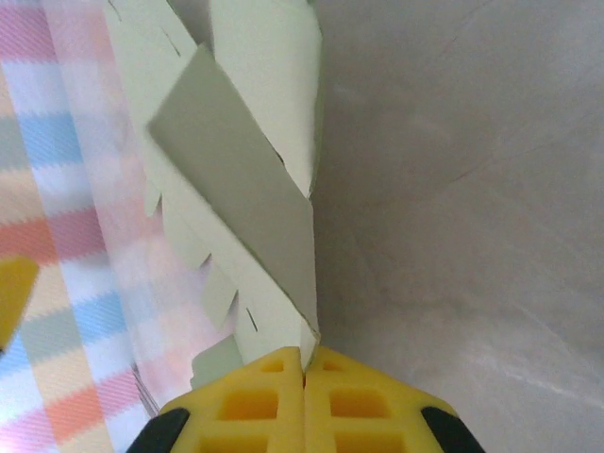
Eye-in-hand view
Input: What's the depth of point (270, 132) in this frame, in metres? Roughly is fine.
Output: Around 0.18 metres.
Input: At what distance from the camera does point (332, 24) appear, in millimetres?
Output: It's roughly 136 millimetres from the lens.
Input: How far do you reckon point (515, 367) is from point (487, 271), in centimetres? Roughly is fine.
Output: About 3 centimetres.
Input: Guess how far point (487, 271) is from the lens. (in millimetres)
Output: Looks like 113 millimetres.
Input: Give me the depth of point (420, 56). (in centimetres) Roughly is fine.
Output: Looks like 11 centimetres.
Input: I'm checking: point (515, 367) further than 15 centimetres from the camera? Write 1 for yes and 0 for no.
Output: 0
